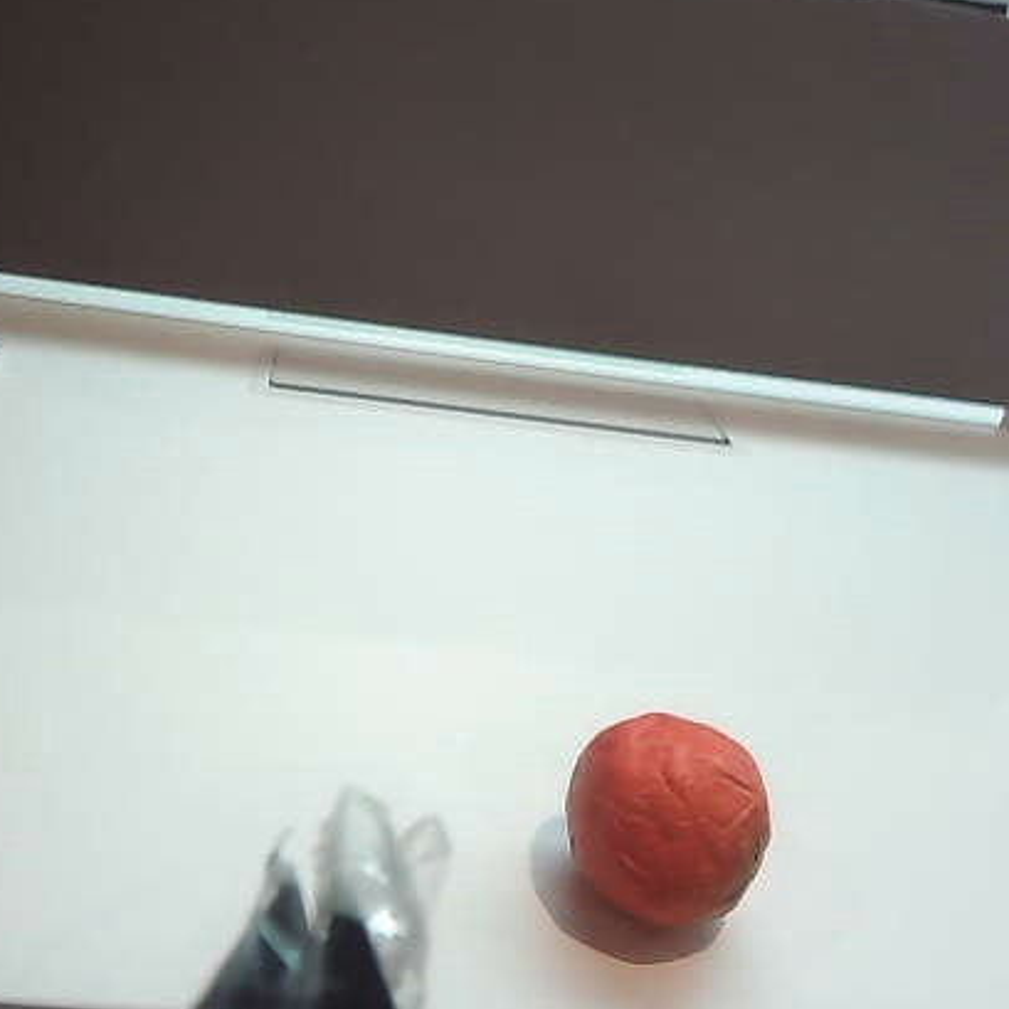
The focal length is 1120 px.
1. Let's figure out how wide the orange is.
7.0 centimeters
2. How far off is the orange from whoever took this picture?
38.8 centimeters
